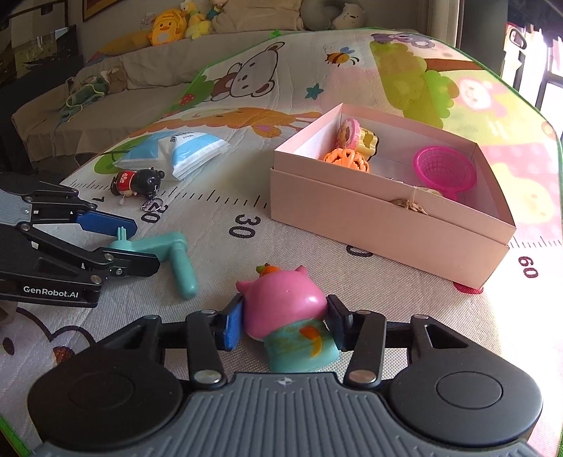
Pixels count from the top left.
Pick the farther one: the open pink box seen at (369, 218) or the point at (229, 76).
the point at (229, 76)

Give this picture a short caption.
Robot grippers tidying up toys

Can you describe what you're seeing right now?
A black gripper is closed around a pink and teal toy above a colourful play mat, with an open pink box of toys behind it, another black gripper holding a teal piece on the left, and a sofa with plush toys in the background.

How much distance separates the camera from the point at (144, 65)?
48 inches

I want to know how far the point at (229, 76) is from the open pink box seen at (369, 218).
30 inches

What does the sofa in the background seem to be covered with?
It seems to be covered with a beige fabric.

